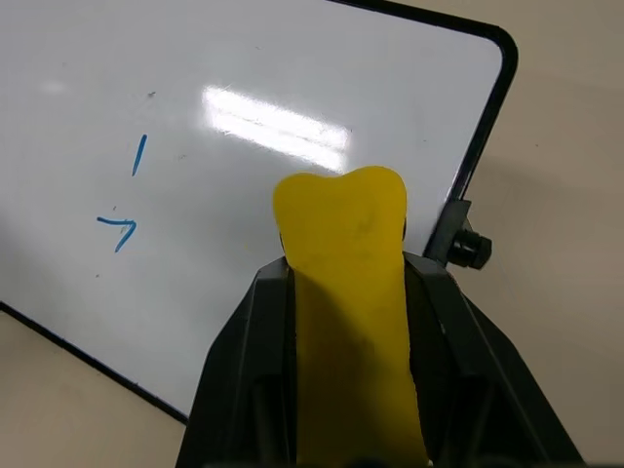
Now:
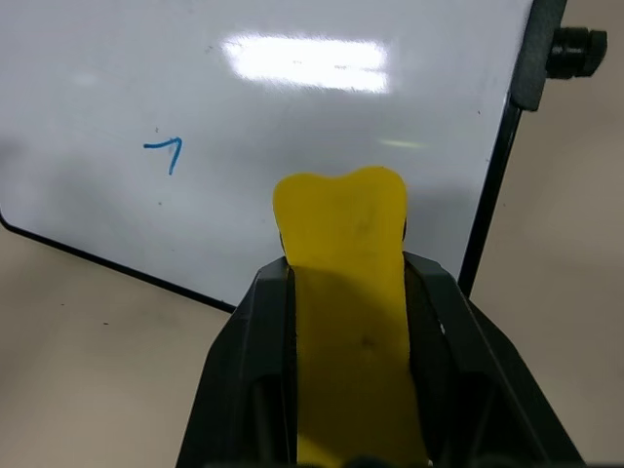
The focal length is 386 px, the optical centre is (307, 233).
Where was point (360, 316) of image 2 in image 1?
moved
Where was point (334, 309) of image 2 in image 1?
moved
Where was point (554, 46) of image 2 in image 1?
moved
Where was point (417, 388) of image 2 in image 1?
on the gripper
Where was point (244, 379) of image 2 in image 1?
on the gripper
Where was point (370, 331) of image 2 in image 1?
moved
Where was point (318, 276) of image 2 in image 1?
moved
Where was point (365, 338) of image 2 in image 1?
moved
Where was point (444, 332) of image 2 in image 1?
on the gripper
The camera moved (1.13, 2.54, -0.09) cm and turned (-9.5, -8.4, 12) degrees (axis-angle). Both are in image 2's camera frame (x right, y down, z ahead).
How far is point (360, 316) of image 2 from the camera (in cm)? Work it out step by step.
Match in image 1: it moved, so can't triangulate
Depth by eye: about 8.2 cm
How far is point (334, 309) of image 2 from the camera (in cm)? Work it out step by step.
Match in image 1: it moved, so can't triangulate
Depth by eye: about 8.3 cm
